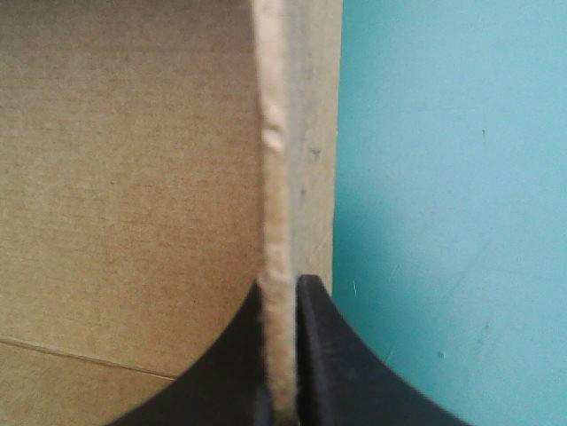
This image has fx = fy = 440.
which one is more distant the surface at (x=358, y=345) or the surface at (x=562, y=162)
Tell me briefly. Probably the surface at (x=562, y=162).
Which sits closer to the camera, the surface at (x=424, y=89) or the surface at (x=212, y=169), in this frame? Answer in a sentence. Pretty sure it's the surface at (x=212, y=169).
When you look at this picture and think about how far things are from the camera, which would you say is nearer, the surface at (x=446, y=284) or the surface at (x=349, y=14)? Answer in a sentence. That would be the surface at (x=446, y=284).
